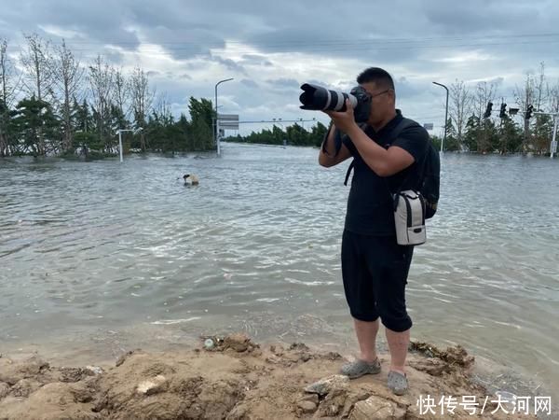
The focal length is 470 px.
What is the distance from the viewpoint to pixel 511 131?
181ft

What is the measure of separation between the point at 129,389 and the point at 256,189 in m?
14.1

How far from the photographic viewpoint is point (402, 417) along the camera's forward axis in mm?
2520

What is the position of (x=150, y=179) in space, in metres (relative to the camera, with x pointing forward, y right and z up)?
(20.81, -5.77, 1.36)

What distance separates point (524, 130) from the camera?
54.2 m

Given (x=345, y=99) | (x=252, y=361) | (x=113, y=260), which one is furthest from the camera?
(x=113, y=260)

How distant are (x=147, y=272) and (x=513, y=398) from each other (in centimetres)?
448

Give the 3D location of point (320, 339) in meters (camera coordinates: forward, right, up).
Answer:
(4.23, 0.37, -1.17)

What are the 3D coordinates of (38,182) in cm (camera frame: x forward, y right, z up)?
(1872, -969, 111)

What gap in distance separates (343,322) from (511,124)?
58.5 metres

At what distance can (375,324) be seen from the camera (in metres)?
3.14

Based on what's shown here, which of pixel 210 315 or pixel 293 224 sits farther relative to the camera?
pixel 293 224

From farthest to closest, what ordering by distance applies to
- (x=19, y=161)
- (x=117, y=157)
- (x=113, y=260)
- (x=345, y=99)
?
(x=117, y=157)
(x=19, y=161)
(x=113, y=260)
(x=345, y=99)

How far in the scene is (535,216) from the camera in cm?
1112

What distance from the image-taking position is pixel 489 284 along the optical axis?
19.2 feet

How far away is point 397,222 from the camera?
8.73 ft

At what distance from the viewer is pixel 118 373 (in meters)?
3.12

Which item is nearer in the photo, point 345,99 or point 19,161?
point 345,99

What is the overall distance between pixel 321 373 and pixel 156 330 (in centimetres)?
183

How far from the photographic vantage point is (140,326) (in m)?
4.49

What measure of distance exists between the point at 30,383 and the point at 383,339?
9.13 feet

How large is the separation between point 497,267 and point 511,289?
102 centimetres

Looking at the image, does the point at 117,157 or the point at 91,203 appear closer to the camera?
the point at 91,203
